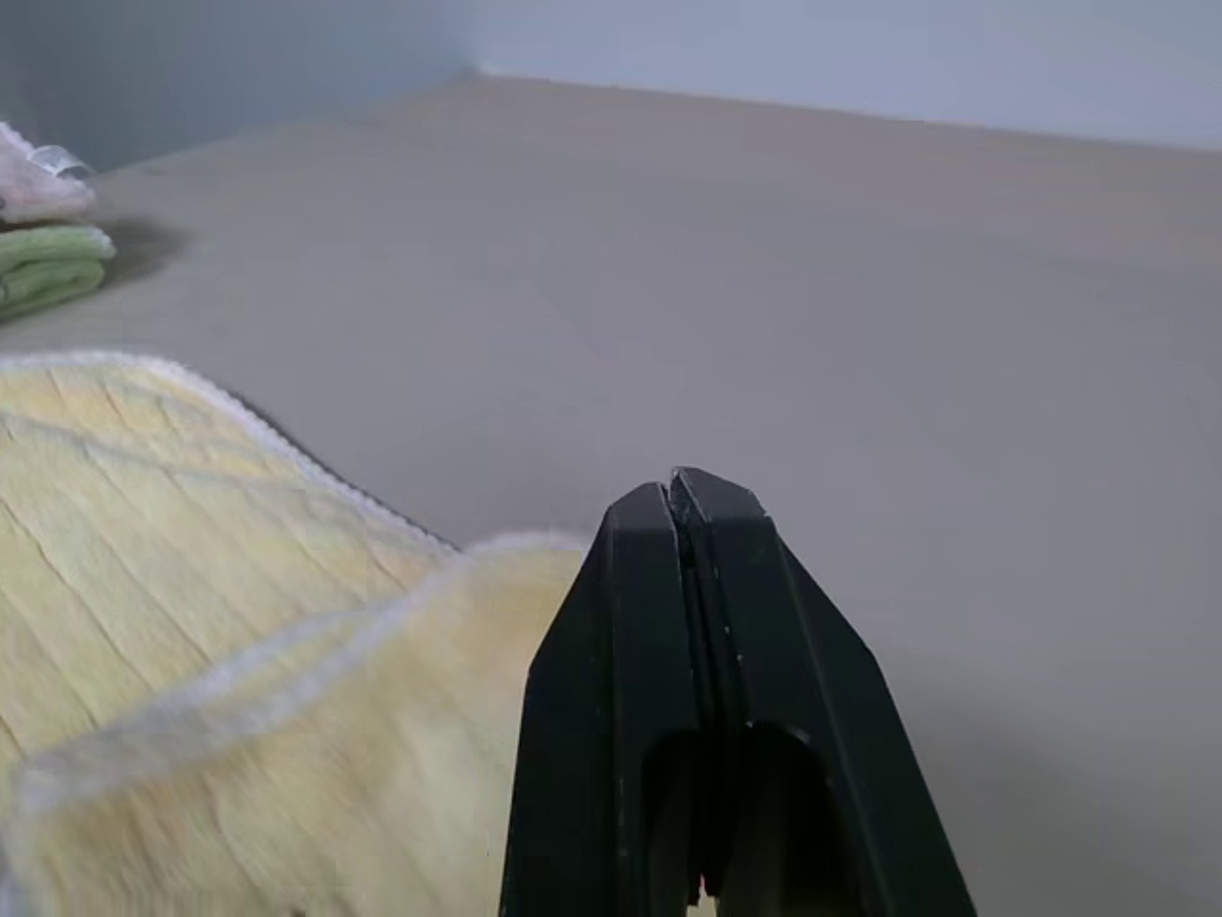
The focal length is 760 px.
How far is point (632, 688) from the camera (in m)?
0.061
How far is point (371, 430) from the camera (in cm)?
28.7
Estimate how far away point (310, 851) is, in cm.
15.3
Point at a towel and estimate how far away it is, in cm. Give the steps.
Location: (48, 262)
Edges: (57, 226), (57, 302)
Size in pixels = 302 − 226 = 76 px
Actual size ≈ 4.1 cm
Depth = focal length × actual size / size in pixels = 760 × 4.1 / 76 = 41.0 cm
